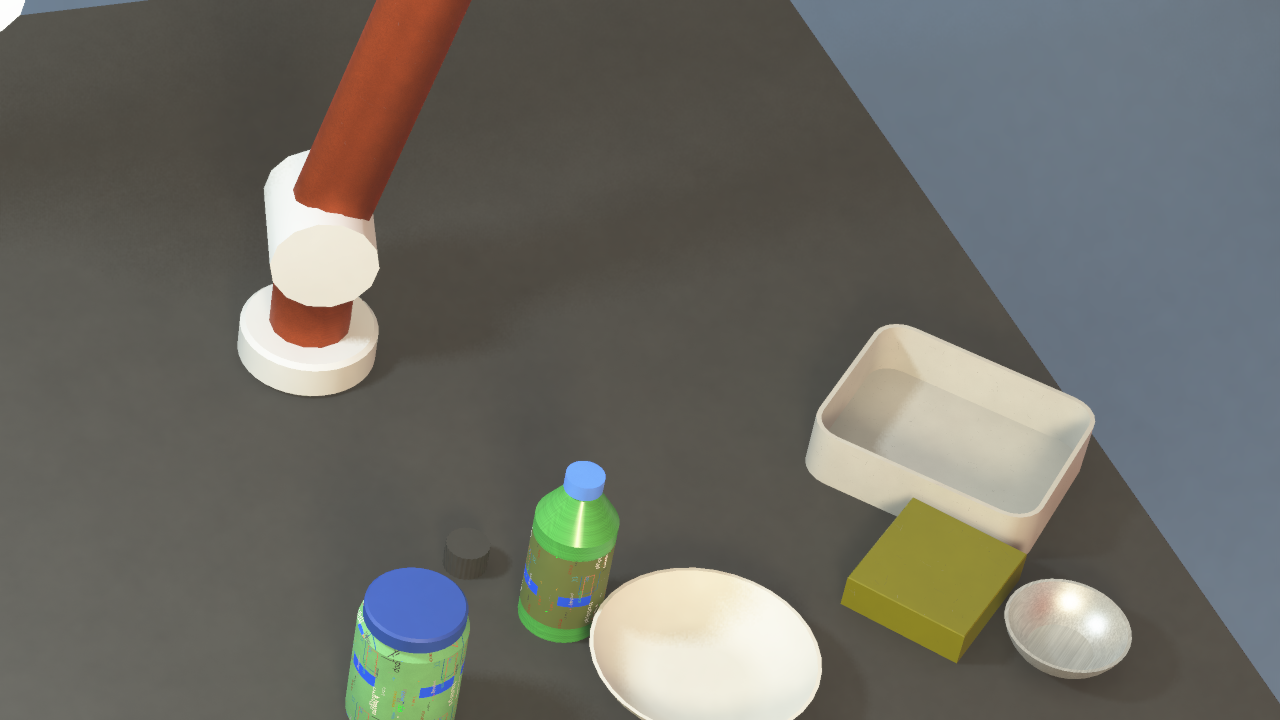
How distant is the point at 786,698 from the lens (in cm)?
270.3

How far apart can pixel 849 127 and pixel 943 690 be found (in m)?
0.70

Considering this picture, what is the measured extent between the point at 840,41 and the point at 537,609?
6.115ft

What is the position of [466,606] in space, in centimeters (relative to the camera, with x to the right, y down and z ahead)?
(-12.6, 17.9, 258.2)

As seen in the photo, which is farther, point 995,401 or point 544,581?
point 995,401

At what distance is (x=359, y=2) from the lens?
3307mm

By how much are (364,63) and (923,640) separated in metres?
0.62

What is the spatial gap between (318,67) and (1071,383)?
3.795ft

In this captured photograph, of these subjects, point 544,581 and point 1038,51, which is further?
point 1038,51

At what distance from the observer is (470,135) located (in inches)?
125.32

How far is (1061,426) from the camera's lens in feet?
9.78

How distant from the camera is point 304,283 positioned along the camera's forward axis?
2822 mm

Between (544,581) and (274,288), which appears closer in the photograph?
(544,581)

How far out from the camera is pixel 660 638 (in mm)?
2745

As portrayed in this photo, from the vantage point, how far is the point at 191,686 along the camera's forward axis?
2.64m

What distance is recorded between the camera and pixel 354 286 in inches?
111.44

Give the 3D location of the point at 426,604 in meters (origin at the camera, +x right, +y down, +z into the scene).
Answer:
(-0.154, 0.177, 2.577)
